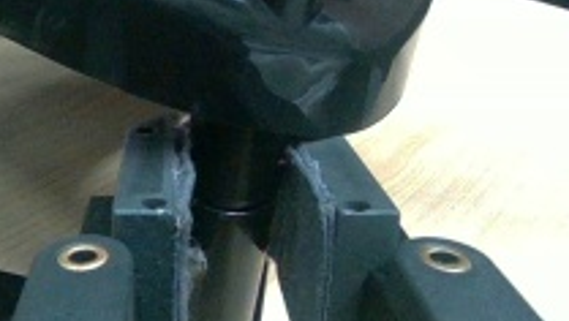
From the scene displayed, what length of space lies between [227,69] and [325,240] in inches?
1.29

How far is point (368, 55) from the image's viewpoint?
101 mm

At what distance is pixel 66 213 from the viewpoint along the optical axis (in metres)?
0.195

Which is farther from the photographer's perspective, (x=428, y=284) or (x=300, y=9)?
(x=300, y=9)

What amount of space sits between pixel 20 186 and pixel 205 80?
5.37 inches

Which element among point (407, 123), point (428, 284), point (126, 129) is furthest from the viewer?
point (407, 123)

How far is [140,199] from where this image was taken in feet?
0.261

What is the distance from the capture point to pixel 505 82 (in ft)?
1.158

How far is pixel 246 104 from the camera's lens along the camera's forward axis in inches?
3.34

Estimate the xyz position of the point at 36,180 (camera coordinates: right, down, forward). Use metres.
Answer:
(-0.091, 0.008, 0.206)

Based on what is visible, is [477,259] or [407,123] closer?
[477,259]

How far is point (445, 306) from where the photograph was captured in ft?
0.231

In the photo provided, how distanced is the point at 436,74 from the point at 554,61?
94mm

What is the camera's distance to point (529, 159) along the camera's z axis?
28.5 centimetres

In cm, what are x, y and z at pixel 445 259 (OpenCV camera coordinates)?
(2.0, 1.3, 8.1)

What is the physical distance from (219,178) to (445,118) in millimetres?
225

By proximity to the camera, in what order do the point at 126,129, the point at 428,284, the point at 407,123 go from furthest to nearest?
1. the point at 407,123
2. the point at 126,129
3. the point at 428,284

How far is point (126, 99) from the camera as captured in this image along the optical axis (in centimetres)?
26.7

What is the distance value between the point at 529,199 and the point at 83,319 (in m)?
0.229

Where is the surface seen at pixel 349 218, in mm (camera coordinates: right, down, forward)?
(8, 8, 80)

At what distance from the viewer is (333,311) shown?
8.5 cm

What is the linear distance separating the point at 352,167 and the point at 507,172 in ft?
0.650

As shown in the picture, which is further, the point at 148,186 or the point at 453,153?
the point at 453,153
